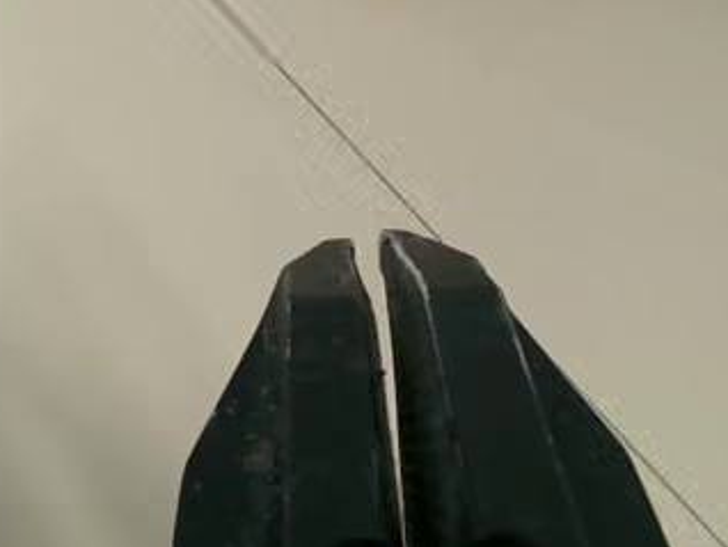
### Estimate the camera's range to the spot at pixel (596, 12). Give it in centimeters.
About 36.8 centimeters from the camera.

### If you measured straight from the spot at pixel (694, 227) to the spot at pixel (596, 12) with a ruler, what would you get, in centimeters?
My estimate is 11.7 centimeters.

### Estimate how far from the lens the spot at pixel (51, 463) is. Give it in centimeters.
The spot at pixel (51, 463) sits about 25.2 centimeters away.

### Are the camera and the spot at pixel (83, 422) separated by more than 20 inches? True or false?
False.

